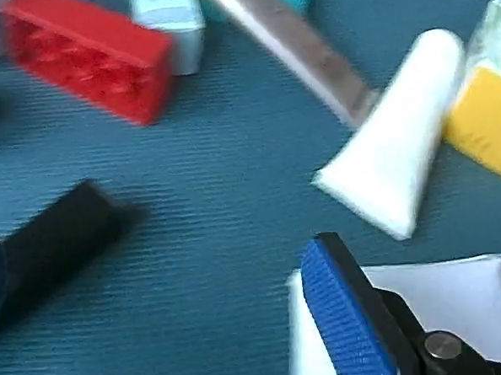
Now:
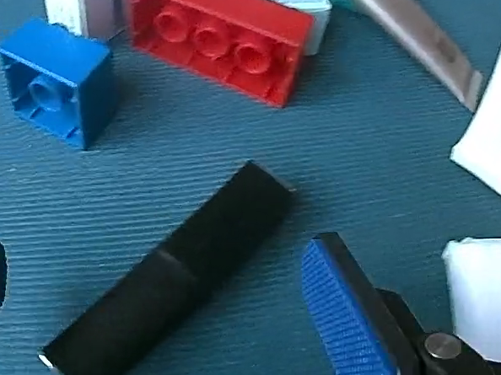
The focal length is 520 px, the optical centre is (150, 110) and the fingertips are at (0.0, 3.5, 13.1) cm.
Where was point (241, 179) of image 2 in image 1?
[73, 196]
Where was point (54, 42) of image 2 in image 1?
out of view
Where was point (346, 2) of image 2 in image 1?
[227, 21]
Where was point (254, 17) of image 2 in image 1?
[114, 38]
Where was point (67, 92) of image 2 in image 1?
out of view
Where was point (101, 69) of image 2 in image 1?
out of view
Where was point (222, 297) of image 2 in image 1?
[49, 308]
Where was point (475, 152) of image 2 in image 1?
[343, 176]
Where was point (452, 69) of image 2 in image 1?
[339, 88]
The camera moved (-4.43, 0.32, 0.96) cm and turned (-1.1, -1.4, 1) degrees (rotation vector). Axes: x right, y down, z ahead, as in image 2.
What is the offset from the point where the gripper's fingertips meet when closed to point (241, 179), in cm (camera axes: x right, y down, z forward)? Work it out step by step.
Same point in image 1: (73, 196)
Lens distortion: small
Corrected for the turn = (73, 196) rotated by (1.1, 1.4, -1) degrees = (88, 187)
Parallax in x = 88 − 241 = -153 px
Pixels from centre = 88 − 150 = -62 px
Depth = (focal length × move right − pixels from centre × move ahead) / parallax = (520 × (-4.43) − (-62) × 0.96) / (-153) = (-2303.6 − (-59.52)) / (-153) = -2244.08 / (-153) = 14.7 cm
Right of the camera = (x − centre x) × depth / focal length = (241 − 150) × 14.7 / 520 = 2.6 cm
Down from the camera = (y − centre y) × depth / focal length = (179 − 110) × 14.7 / 520 = 2.0 cm
Offset = (right, down, depth) − fingertips = (2.6, 2.0, 14.7) − (0.0, 3.5, 13.1) = (2.6, -1.5, 1.6) cm
Is that point where the fingertips would close? no
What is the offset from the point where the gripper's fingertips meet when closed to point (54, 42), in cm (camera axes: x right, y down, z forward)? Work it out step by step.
Same point in image 1: out of view, so can't triangulate
Depth ≈ 16.0 cm
Right of the camera = (x − centre x) × depth / focal length = (54 − 150) × 16.0 / 520 = -3.0 cm
Down from the camera = (y − centre y) × depth / focal length = (42 − 110) × 16.0 / 520 = -2.1 cm
Offset = (right, down, depth) − fingertips = (-3.0, -2.1, 16.0) − (0.0, 3.5, 13.1) = (-3.0, -5.6, 2.9) cm
Is that point where the fingertips would close? no
